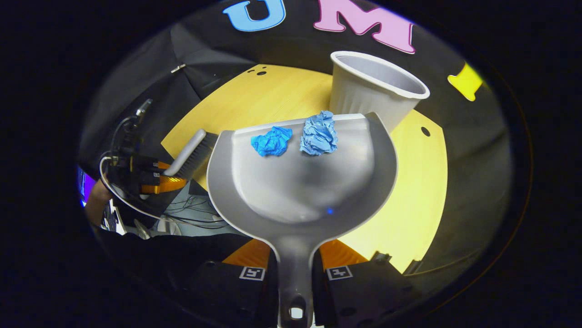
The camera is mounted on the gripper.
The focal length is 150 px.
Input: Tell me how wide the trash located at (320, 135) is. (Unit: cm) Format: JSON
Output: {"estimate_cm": 3.8}
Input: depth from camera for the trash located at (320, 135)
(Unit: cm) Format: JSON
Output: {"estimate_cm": 15.9}
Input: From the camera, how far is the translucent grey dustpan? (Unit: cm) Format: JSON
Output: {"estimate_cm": 15.3}
